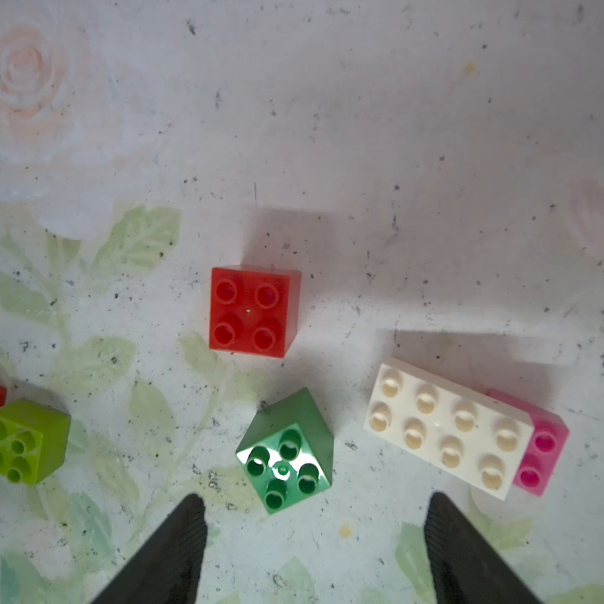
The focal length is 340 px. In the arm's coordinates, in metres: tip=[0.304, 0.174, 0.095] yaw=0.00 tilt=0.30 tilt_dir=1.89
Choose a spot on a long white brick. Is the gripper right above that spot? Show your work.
Long white brick: at (447, 425)
Where the gripper would land: (333, 387)
Gap right in the image ≈ 0.051 m
Gap up in the image ≈ -0.002 m
Image right, in the arm's axes = (cos(yaw), sin(yaw)) = (cos(0.00), sin(0.00)) = (1.000, 0.000)
Image up, in the arm's axes = (-sin(yaw), cos(yaw)) = (0.000, 1.000)
Move = gap right · image right + gap up · image up = 0.051 · (1.000, 0.000) + (-0.002) · (0.000, 1.000) = (0.051, -0.002) m
New position = tip + move = (0.304, 0.174) + (0.051, -0.002) = (0.355, 0.172) m
Length of the move = √(0.051² + (-0.002)²) = 0.051 m
Lined up (within 0.02 m)? 0.051 ≥ 0.02, so no
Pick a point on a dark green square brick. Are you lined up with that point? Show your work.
Dark green square brick: at (285, 455)
Where the gripper would land: (333, 387)
Gap right in the image ≈ -0.018 m
Gap up in the image ≈ -0.014 m
Image right, in the arm's axes = (cos(yaw), sin(yaw)) = (cos(0.00), sin(0.00)) = (1.000, 0.000)
Image up, in the arm's axes = (-sin(yaw), cos(yaw)) = (0.000, 1.000)
Move = gap right · image right + gap up · image up = -0.018 · (1.000, 0.000) + (-0.014) · (0.000, 1.000) = (-0.018, -0.014) m
New position = tip + move = (0.304, 0.174) + (-0.018, -0.014) = (0.286, 0.160) m
Length of the move = √((-0.018)² + (-0.014)²) = 0.023 m
Lined up (within 0.02 m)? 0.023 ≥ 0.02, so no
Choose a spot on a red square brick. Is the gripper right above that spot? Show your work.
Red square brick: at (253, 311)
Where the gripper would land: (333, 387)
Gap right in the image ≈ -0.031 m
Gap up in the image ≈ 0.044 m
Image right, in the arm's axes = (cos(yaw), sin(yaw)) = (cos(0.00), sin(0.00)) = (1.000, 0.000)
Image up, in the arm's axes = (-sin(yaw), cos(yaw)) = (0.000, 1.000)
Move = gap right · image right + gap up · image up = -0.031 · (1.000, 0.000) + 0.044 · (0.000, 1.000) = (-0.031, 0.044) m
New position = tip + move = (0.304, 0.174) + (-0.031, 0.044) = (0.273, 0.218) m
Length of the move = √((-0.031)² + 0.044²) = 0.054 m
Lined up (within 0.02 m)? 0.054 ≥ 0.02, so no
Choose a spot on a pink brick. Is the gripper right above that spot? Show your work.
Pink brick: at (542, 449)
Where the gripper would land: (333, 387)
Gap right in the image ≈ 0.091 m
Gap up in the image ≈ -0.010 m
Image right, in the arm's axes = (cos(yaw), sin(yaw)) = (cos(0.00), sin(0.00)) = (1.000, 0.000)
Image up, in the arm's axes = (-sin(yaw), cos(yaw)) = (0.000, 1.000)
Move = gap right · image right + gap up · image up = 0.091 · (1.000, 0.000) + (-0.010) · (0.000, 1.000) = (0.091, -0.010) m
New position = tip + move = (0.304, 0.174) + (0.091, -0.010) = (0.395, 0.164) m
Length of the move = √(0.091² + (-0.010)²) = 0.092 m
Lined up (within 0.02 m)? 0.092 ≥ 0.02, so no
